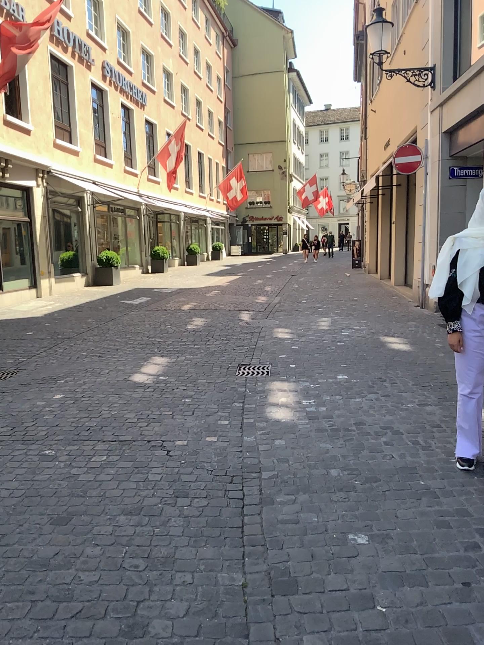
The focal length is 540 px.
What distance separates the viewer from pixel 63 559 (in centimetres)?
237

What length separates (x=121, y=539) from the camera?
2529 mm

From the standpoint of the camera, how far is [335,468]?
3.28 m

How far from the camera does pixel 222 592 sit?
85.1 inches

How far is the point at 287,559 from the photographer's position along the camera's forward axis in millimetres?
2375

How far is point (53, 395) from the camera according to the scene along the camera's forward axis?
16.1 ft

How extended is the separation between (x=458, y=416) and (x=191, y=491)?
1554mm

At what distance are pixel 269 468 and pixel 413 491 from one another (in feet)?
2.82

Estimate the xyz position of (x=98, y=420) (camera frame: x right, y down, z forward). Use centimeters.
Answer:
(-114, 79, 422)

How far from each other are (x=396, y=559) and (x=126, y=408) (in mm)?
2785

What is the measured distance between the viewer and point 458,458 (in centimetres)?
299

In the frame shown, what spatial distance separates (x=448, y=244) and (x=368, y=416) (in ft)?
5.46

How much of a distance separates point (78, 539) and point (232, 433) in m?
1.61

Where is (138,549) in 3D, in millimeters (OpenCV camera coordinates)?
(-475, 1041, 2449)

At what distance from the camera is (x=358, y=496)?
2912 millimetres

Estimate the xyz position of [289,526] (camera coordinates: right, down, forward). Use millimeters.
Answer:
(231, 1013, 2645)

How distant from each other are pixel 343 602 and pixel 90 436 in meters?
2.35

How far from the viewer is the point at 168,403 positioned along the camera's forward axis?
4.72 metres
